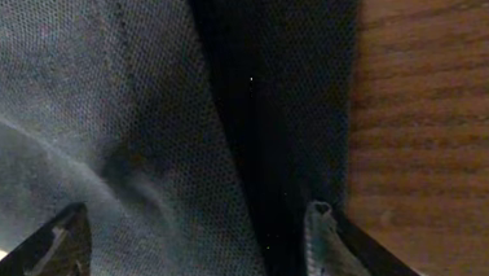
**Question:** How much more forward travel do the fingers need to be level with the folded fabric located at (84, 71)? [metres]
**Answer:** 0.021

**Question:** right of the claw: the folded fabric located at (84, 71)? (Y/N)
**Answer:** N

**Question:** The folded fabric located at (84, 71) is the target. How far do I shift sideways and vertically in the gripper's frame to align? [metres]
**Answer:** 0.027 left, 0.031 up

